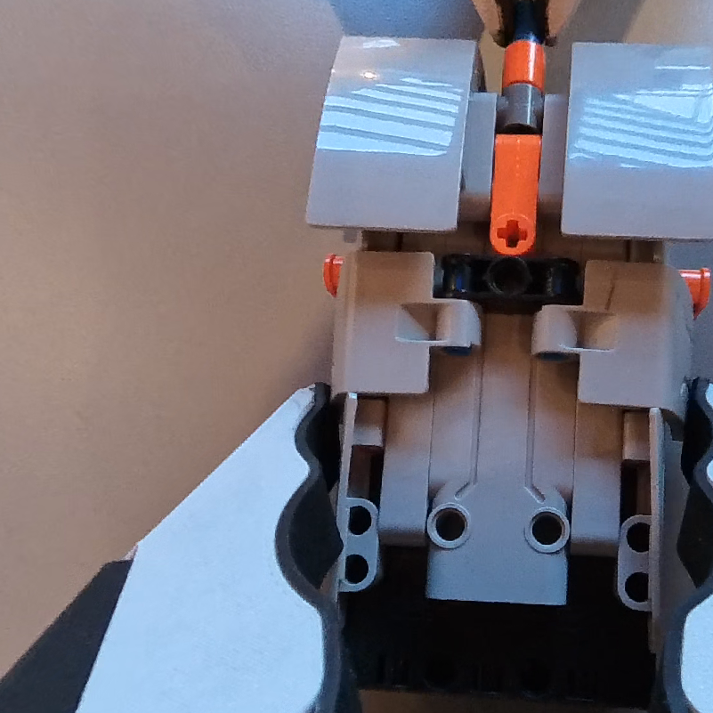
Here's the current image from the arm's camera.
**Question:** Estimate the camera's range to the grey model located at column 512, row 343. Give it in cm.
**Answer:** about 12.2 cm

**Question:** how far away is the spot at column 169, row 143 from the camera in this shot
Give it in cm.
**Answer:** about 20.3 cm

**Question:** What is the Euclidean distance between the spot at column 289, row 536 and the grey model located at column 512, row 343 in cm?
**Answer:** about 5.1 cm

**Question:** Work out how far the spot at column 692, row 137 is from the camera's viewpoint. Give it in cm.
**Answer:** about 11.2 cm

**Question:** From this vantage point, how far off is the spot at column 597, row 387 in cm?
**Answer:** about 10.9 cm

